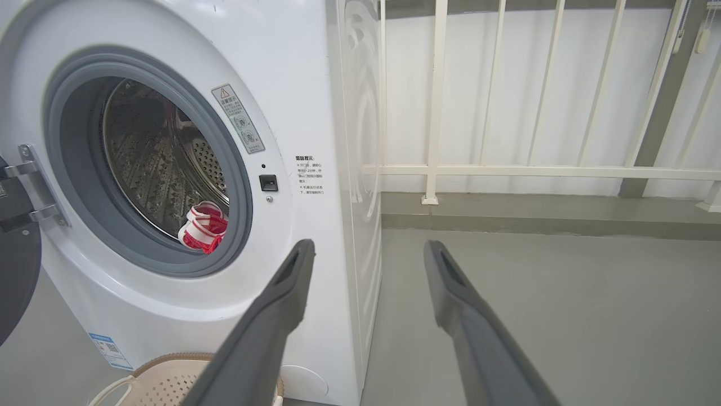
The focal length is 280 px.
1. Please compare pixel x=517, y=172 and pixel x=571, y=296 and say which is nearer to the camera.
pixel x=571, y=296
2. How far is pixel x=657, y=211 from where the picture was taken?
107.3 cm
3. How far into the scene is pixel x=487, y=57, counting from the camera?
108.3 cm
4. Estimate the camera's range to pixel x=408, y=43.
109.5 cm
